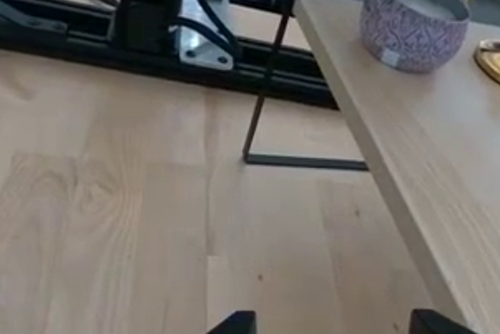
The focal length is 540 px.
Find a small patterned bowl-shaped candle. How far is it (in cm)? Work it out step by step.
Position in the image: (416, 17)
Edge pixels: (363, 9), (462, 42)
Apparent size = √((462 − 363)² + (42 − 9)²) = 104 px
Actual size ≈ 6.0 cm
Depth = focal length × actual size / apparent size = 540 × 6.0 / 104 = 31.2 cm
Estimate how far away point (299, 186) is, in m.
0.45
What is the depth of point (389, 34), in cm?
29.9
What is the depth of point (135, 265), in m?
0.35
